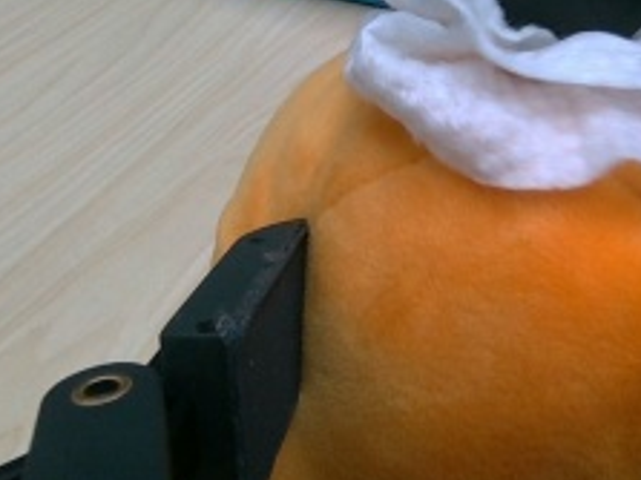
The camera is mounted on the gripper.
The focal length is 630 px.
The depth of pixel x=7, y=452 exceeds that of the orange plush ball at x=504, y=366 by 12.9 cm.
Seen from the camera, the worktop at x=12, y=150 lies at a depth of 30.0 cm.
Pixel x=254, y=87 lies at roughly 30.5 cm from the camera.
